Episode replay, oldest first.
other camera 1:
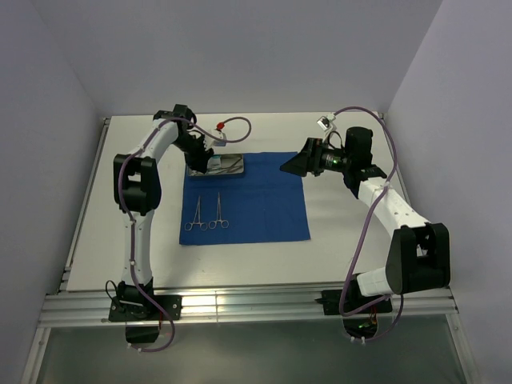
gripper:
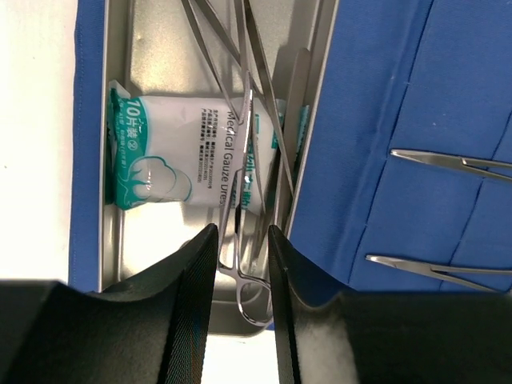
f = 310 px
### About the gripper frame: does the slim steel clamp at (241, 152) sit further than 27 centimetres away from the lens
no

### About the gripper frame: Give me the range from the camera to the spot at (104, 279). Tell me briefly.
It's about 17.3 centimetres away.

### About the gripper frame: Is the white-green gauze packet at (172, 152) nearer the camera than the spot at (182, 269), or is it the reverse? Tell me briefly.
Closer: the spot at (182, 269)

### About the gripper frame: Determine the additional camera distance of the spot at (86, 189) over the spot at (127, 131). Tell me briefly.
It's 3.0 centimetres deeper.

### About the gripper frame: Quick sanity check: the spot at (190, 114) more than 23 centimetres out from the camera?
no

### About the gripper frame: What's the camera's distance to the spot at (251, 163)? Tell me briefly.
I'd say 15.2 centimetres.

